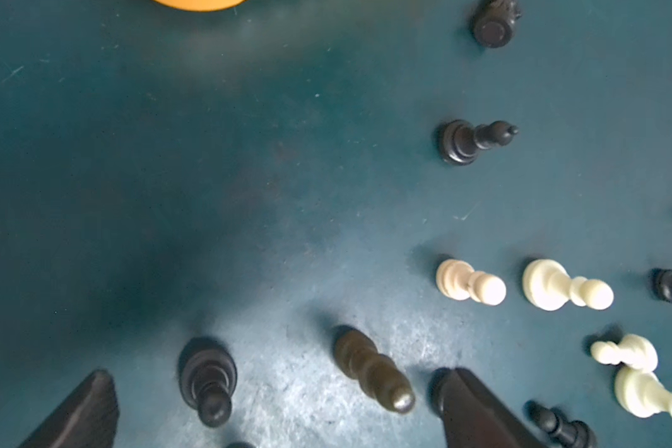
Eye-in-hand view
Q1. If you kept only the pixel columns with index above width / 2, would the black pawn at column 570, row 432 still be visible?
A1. Yes

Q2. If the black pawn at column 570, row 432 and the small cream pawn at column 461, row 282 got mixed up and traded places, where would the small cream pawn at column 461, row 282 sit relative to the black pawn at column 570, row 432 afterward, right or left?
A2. Right

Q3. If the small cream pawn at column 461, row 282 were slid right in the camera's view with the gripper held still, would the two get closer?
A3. No

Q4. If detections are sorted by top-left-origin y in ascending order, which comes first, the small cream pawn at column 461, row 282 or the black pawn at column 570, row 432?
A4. The small cream pawn

